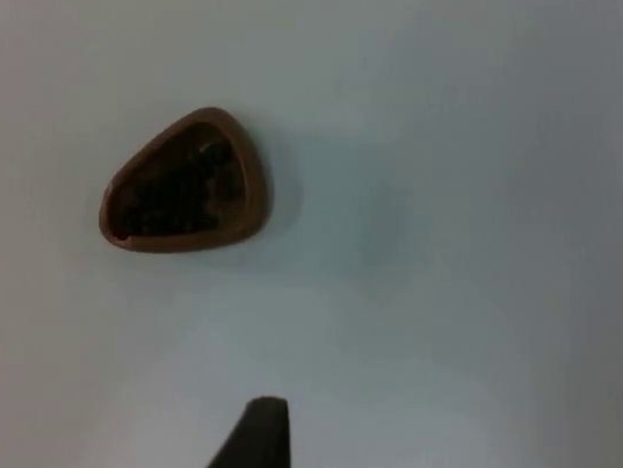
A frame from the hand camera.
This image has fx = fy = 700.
[request] Checking: how far is point (259, 266) from my camera right now in centimeters? Leave out the unit.
[reply] 38.6
[request] What depth would a depth sensor at the camera report for point (615, 372) in centimeters? Leave out the unit.
[reply] 33.8
[request] Camera distance of point (250, 388) in centimeters? Leave out the unit.
[reply] 37.4
[request] What distance is point (152, 218) from the camera at in centimeters? Leave out the unit.
[reply] 39.2
[request] How far is point (615, 372) away from point (259, 266) in centimeters? Leave out the unit.
[reply] 18.7
